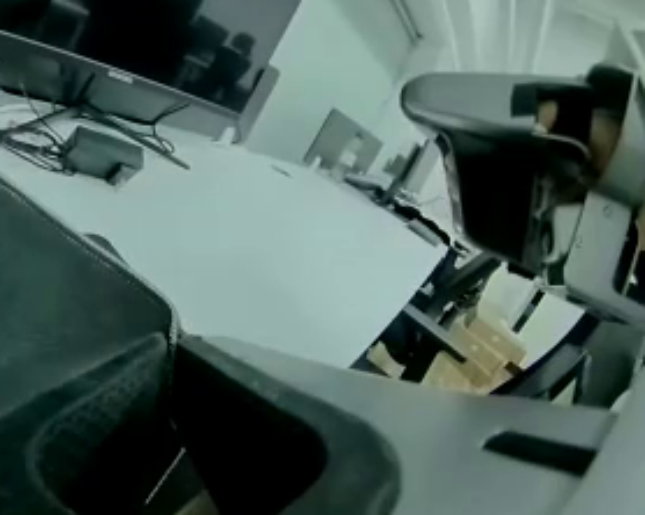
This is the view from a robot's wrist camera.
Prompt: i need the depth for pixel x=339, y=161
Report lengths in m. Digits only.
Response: 1.458

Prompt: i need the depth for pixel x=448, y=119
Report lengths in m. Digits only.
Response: 0.202

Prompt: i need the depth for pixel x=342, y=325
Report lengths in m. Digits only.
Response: 0.430

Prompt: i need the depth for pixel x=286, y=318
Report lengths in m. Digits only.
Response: 0.363

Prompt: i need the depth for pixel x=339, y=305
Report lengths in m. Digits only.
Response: 0.471

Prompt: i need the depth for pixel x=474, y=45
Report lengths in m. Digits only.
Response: 2.340

